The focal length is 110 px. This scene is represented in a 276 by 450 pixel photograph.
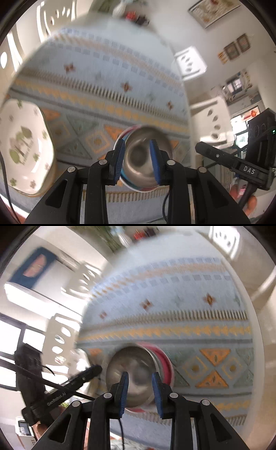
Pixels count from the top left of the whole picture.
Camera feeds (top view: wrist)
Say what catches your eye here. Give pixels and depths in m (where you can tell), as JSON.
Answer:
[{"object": "steel bowl", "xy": [138, 160]}, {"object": "patterned tablecloth", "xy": [103, 77], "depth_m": 0.311}]

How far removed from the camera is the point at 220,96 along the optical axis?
0.590 m

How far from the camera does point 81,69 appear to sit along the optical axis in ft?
0.912

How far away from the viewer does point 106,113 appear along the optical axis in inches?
10.88

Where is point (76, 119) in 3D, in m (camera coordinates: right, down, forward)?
(-0.146, 0.009, 0.229)

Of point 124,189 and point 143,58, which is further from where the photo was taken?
point 143,58

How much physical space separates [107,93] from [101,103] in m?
0.039

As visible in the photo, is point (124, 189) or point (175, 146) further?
point (175, 146)

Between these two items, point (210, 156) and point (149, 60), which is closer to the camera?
point (210, 156)

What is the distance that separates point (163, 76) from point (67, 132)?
1.546 feet

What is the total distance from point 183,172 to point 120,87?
1.011 ft

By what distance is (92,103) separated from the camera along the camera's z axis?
0.866 feet

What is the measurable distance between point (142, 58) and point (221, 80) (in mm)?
1527

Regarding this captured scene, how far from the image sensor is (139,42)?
528 millimetres

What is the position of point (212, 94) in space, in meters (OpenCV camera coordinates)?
(2.866, -0.803, 3.235)

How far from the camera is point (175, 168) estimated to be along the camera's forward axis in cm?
7.1

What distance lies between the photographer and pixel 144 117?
1.110ft

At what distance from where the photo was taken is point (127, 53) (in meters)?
0.423
